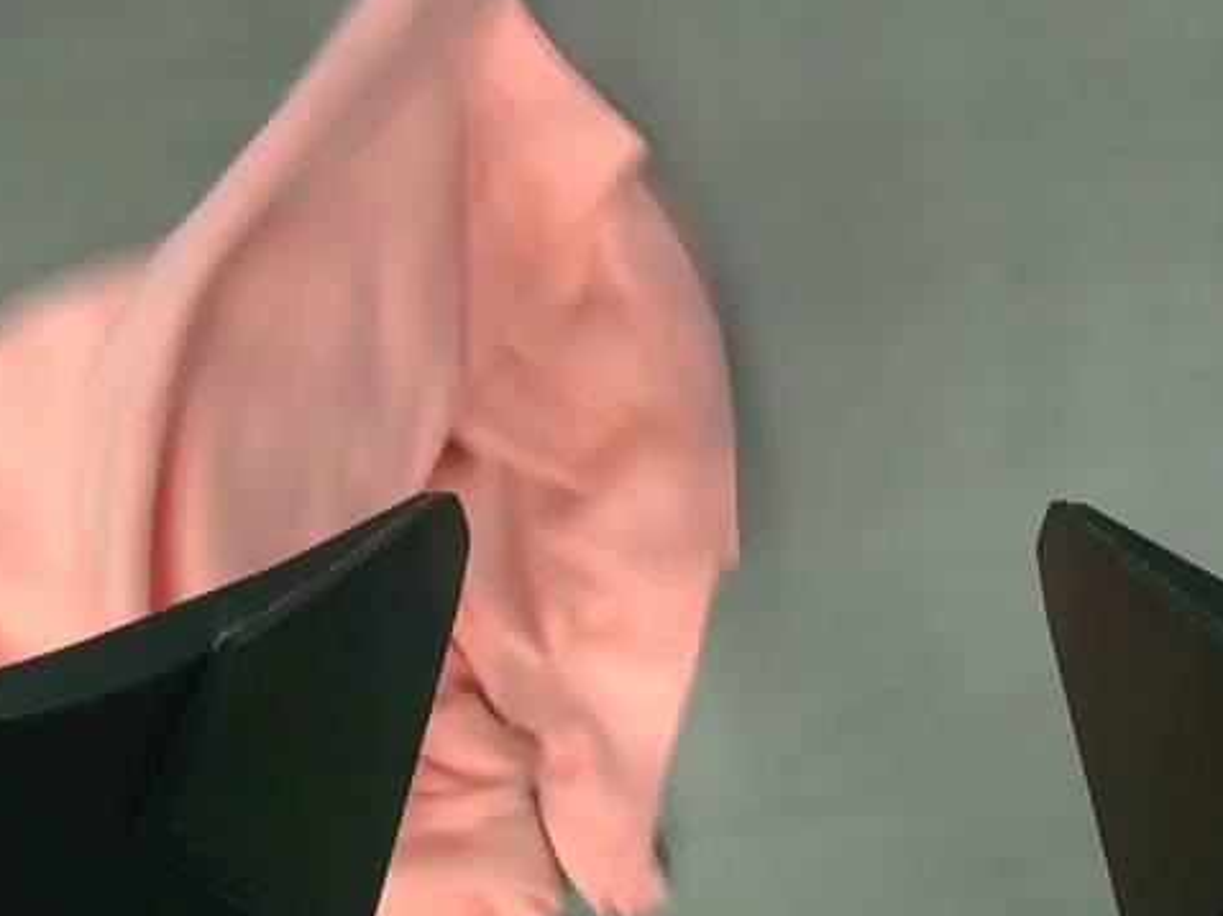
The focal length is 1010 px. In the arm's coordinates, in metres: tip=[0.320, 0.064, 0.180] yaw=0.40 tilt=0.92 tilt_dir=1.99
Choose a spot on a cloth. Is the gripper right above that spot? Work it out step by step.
Cloth: pixel (433, 290)
Going straight down, the gripper lands at: (769, 489)
Offset right in the image: about -0.093 m
Offset up in the image: about 0.055 m
Image right, in the arm's axes = (cos(yaw), sin(yaw)) = (cos(0.40), sin(0.40)) = (0.921, 0.389)
Image up, in the arm's axes = (-sin(yaw), cos(yaw)) = (-0.389, 0.921)
Move = offset right * image right + offset up * image up = -0.093 * (0.921, 0.389) + 0.055 * (-0.389, 0.921) = (-0.107, 0.014) m
New position = tip + move = (0.320, 0.064) + (-0.107, 0.014) = (0.213, 0.078) m
Distance to move = sqrt((-0.107)^2 + 0.014^2) = 0.108 m
Lined up (within 0.02 m)? 0.108 >= 0.02, so no
